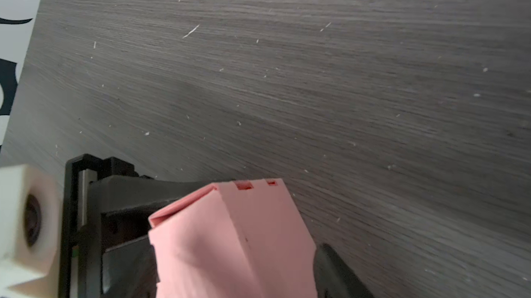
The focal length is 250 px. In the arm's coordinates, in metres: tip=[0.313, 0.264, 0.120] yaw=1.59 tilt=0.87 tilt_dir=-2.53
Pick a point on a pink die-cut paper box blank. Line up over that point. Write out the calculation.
Pink die-cut paper box blank: at (232, 241)
Where the gripper would land: (245, 251)
Error right in the image: about -0.006 m
Error up in the image: about 0.003 m
Image right, in the arm's axes = (cos(yaw), sin(yaw)) = (cos(1.59), sin(1.59)) = (-0.019, 1.000)
Image up, in the arm's axes = (-sin(yaw), cos(yaw)) = (-1.000, -0.019)
Move = error right * image right + error up * image up = -0.006 * (-0.019, 1.000) + 0.003 * (-1.000, -0.019) = (-0.003, -0.006) m
Goal = tip + move = (0.313, 0.264) + (-0.003, -0.006) = (0.310, 0.258) m
Distance to move = sqrt((-0.003)^2 + (-0.006)^2) = 0.007 m
Lined up already (within 0.02 m)? 0.007 < 0.02, so yes
